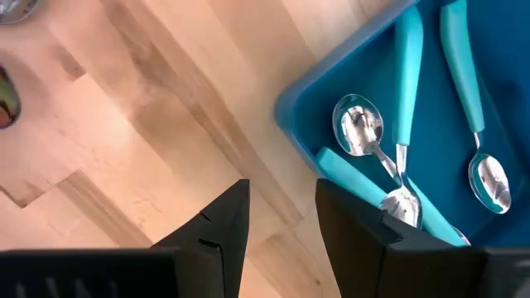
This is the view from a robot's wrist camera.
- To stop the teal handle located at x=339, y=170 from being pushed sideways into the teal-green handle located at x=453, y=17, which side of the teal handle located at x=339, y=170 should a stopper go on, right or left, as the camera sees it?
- Right.
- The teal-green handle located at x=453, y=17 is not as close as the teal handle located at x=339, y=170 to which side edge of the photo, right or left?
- Left.
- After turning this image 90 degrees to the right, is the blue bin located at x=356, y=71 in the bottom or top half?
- Bottom.
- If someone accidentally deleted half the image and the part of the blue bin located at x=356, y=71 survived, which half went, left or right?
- Left.
